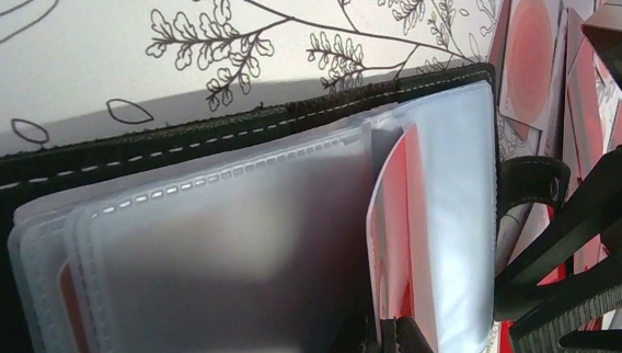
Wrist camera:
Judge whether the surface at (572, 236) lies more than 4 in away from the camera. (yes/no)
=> Yes.
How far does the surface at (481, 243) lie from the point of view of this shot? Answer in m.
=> Approx. 0.155 m.
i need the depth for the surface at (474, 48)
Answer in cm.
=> Approx. 15.3 cm.
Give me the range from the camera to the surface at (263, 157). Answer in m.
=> Approx. 0.083 m.
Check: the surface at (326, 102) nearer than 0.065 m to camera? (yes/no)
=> No.
